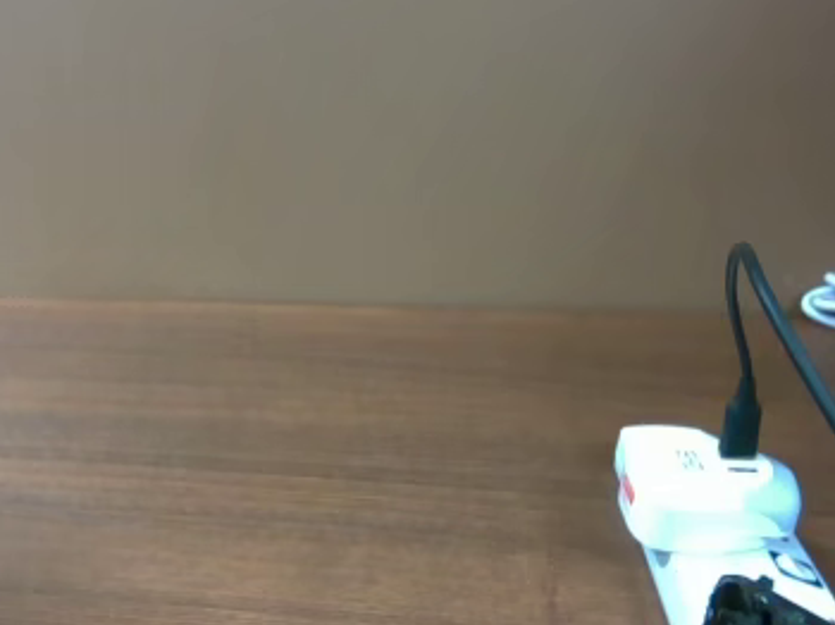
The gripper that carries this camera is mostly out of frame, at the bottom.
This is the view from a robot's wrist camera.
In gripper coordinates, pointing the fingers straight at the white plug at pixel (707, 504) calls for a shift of 0.16 m right and 0.13 m down.
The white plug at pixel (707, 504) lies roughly 0.28 m from the fingertips.
